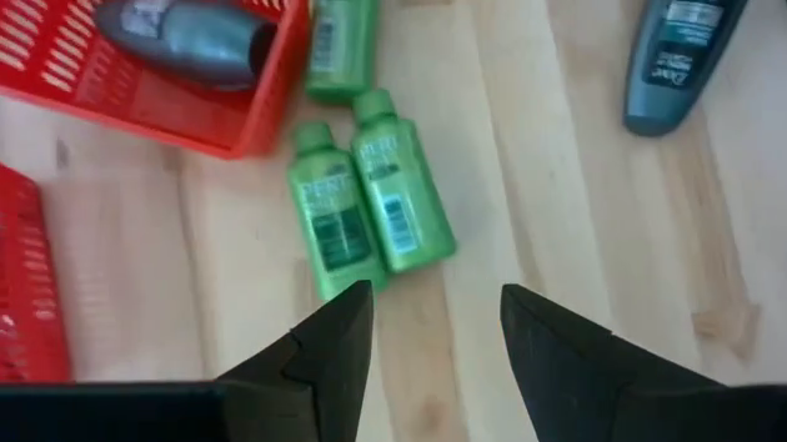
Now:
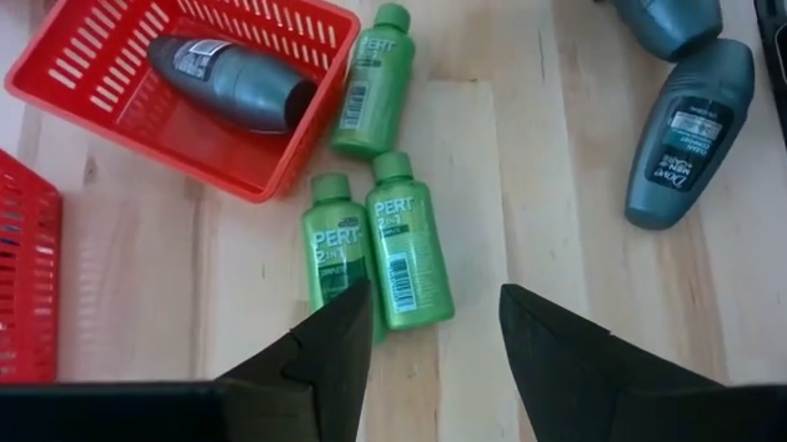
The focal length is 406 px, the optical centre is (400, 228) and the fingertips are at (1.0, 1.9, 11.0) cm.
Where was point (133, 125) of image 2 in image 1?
[95, 101]
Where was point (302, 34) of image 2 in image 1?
out of view
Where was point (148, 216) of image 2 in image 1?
[131, 195]
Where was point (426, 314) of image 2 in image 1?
[428, 252]
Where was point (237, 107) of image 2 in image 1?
[198, 62]
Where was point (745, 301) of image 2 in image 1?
[756, 200]
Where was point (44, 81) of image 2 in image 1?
out of view
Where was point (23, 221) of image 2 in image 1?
[2, 217]
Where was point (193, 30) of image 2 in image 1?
out of view
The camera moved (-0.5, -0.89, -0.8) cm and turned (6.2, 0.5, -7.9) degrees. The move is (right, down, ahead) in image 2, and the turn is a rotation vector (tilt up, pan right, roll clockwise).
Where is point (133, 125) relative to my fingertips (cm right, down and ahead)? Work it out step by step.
Same point in image 1: (95, 101)
Lens distortion: small
Without the rotation = (95, 101) rotated by (-6.2, -0.5, 7.9) degrees = (116, 108)
Disparity in x = 116 - 133 = -17 px
Pixels from centre = 116 - 400 = -284 px
Depth = (focal length * move right - pixels from centre * move ahead) / disparity = (406 * (-0.5) - (-284) * (-0.8)) / (-17) = (-203 - 227.2) / (-17) = -430.2 / (-17) = 25.3 cm
Right of the camera ~ -16.9 cm
Down from the camera ~ -6.5 cm
Offset = (right, down, depth) - fingertips = (-16.9, -6.5, 25.3) - (1.0, 1.9, 11.0) = (-17.9, -8.4, 14.3) cm
Would the fingertips close on that exact spot? no
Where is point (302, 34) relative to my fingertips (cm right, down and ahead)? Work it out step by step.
Same point in image 1: out of view, so can't triangulate
Depth by eye ~ 23.6 cm
Right of the camera = (x - centre x) * depth / focal length = (302 - 400) * 23.6 / 406 = -5.7 cm
Down from the camera = (y - centre y) * depth / focal length = (34 - 228) * 23.6 / 406 = -11.3 cm
Offset = (right, down, depth) - fingertips = (-5.7, -11.3, 23.6) - (1.0, 1.9, 11.0) = (-6.7, -13.2, 12.6) cm
Would the fingertips close on that exact spot? no
